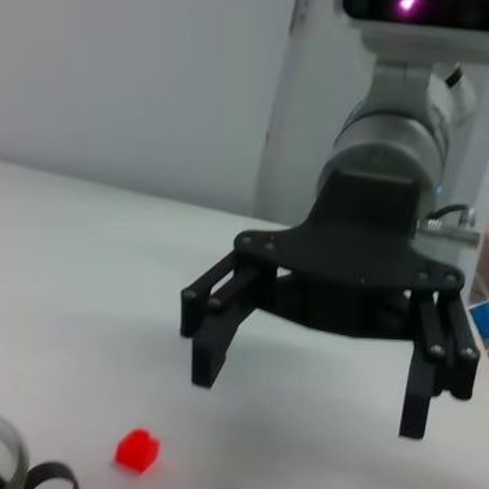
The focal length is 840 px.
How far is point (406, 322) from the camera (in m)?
0.332
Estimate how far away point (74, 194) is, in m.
0.788
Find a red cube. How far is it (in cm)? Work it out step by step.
Position in the image: (136, 448)
Edges: (120, 440), (155, 458)
Apparent size = sqrt((155 - 120)**2 + (458 - 440)**2) = 39 px
Real size ~ 1.9 cm
Depth = focal length * real size / apparent size = 840 * 1.9 / 39 = 40.9 cm
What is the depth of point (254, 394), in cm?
49.5
